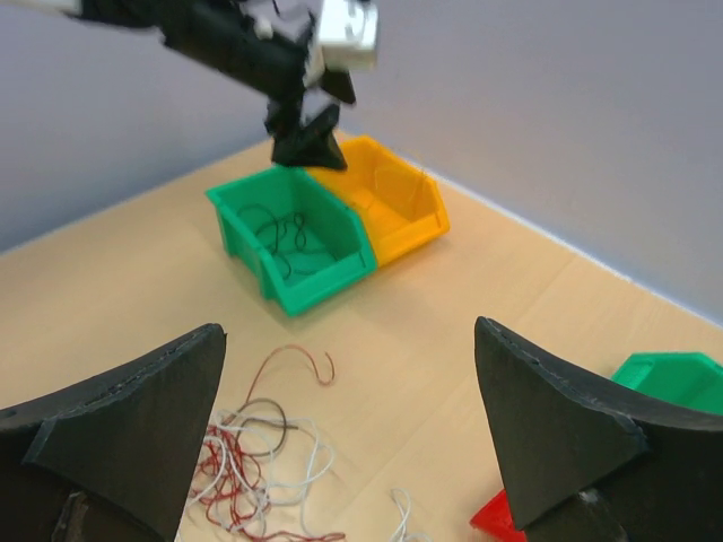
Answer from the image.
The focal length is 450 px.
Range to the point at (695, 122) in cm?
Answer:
43.4
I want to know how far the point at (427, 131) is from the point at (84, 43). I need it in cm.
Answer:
46.3
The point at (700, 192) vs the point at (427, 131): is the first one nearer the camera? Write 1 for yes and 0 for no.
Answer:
1
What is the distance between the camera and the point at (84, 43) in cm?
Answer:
53.8
